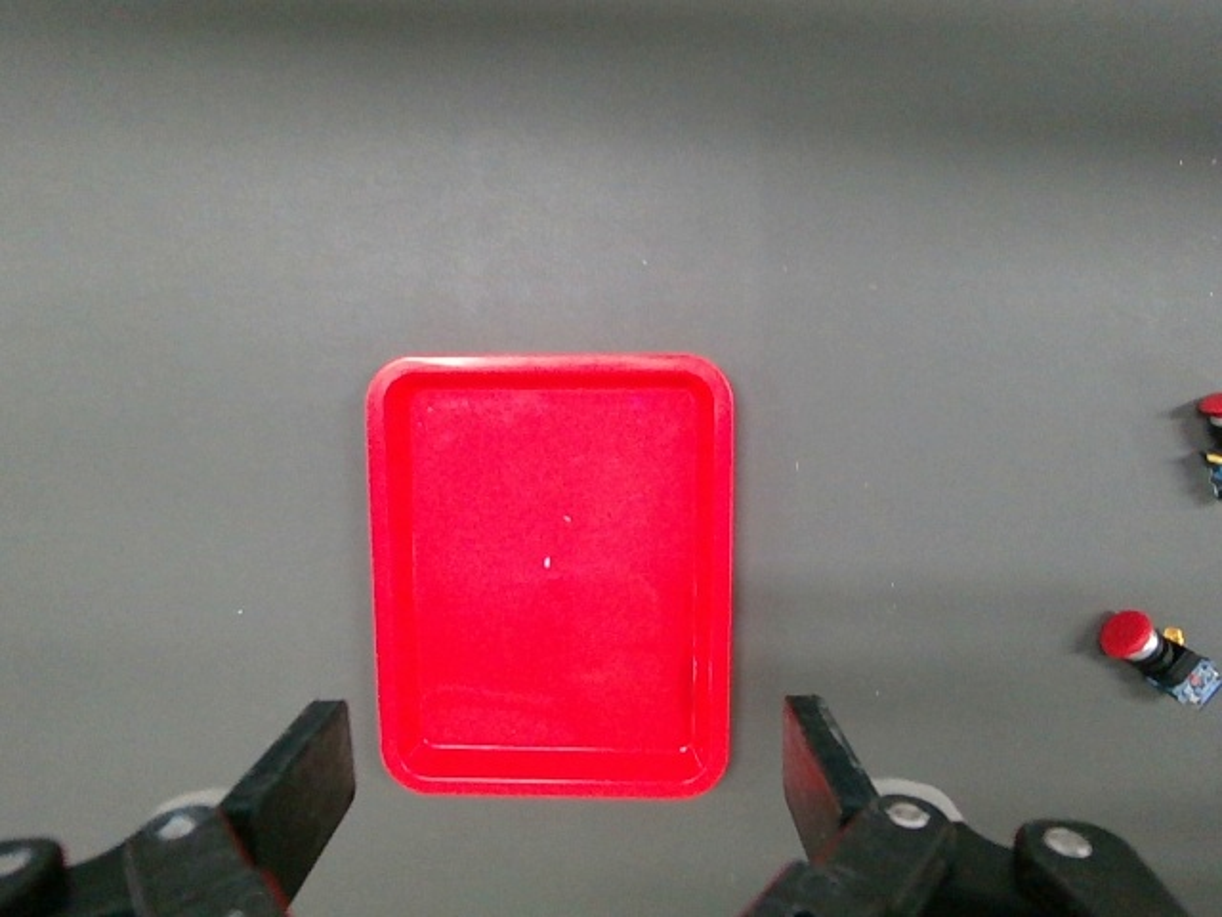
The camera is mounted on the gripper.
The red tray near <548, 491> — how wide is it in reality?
Somewhere near 10.6 in.
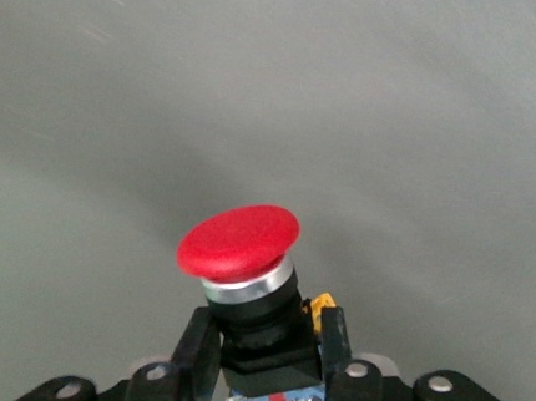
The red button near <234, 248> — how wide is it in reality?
Somewhere near 1.4 in.
